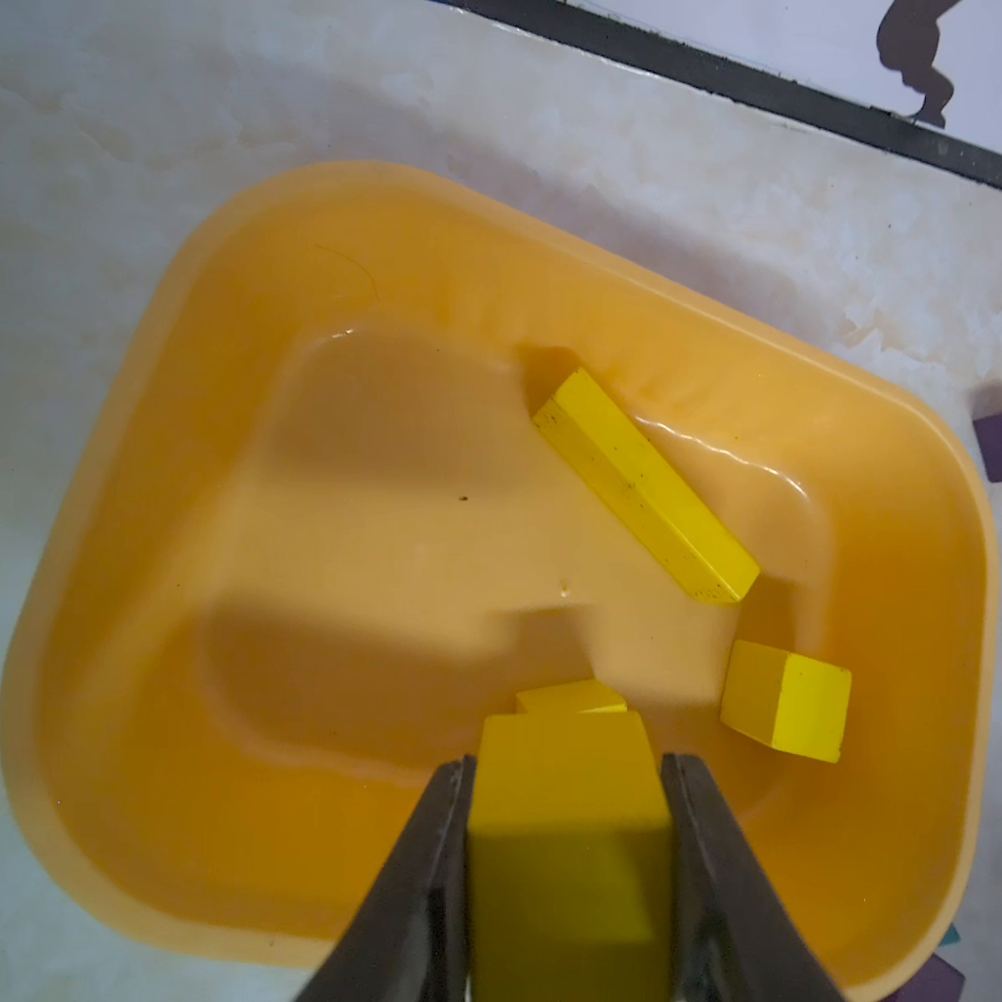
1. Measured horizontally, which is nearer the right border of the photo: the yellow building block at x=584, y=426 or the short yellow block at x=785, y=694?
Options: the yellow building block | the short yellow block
the short yellow block
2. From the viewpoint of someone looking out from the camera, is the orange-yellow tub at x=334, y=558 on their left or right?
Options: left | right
left
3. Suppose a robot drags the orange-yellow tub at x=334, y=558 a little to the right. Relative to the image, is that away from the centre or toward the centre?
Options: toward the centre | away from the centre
toward the centre
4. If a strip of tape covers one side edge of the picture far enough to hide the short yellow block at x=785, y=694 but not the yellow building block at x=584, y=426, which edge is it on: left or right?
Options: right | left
right
